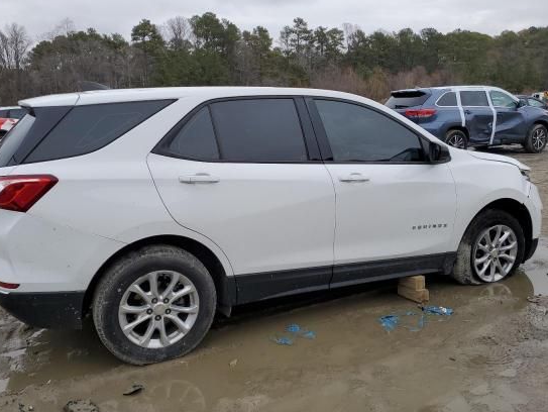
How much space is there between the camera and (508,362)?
3.44 metres

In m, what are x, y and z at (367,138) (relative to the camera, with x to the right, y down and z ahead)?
(0.70, -0.50, 4.13)

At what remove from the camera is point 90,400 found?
307 centimetres

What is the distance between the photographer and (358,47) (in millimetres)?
74849

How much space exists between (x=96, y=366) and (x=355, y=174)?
2.15 meters

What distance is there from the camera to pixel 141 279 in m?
3.29

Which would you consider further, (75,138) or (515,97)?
(515,97)

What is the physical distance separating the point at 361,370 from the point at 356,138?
1.66m

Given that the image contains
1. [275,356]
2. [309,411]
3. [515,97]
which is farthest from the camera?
[515,97]

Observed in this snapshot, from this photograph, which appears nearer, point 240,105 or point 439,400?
point 439,400

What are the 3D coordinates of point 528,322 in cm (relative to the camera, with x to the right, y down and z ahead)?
(185, 85, 405)

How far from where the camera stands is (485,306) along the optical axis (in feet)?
14.3

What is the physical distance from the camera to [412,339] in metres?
3.78

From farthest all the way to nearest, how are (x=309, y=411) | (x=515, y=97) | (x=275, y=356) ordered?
(x=515, y=97) > (x=275, y=356) > (x=309, y=411)

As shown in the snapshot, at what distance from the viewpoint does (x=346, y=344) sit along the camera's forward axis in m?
3.72

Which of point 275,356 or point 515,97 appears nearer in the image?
point 275,356

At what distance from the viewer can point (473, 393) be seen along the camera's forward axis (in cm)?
309

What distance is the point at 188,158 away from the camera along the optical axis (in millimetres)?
3433

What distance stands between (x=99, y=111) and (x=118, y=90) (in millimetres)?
452

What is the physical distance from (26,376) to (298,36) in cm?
7911

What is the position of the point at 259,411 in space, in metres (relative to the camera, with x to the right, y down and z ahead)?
(-0.08, 1.10, 2.94)

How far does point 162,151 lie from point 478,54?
85485 mm

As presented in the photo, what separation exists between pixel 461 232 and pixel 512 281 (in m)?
0.85
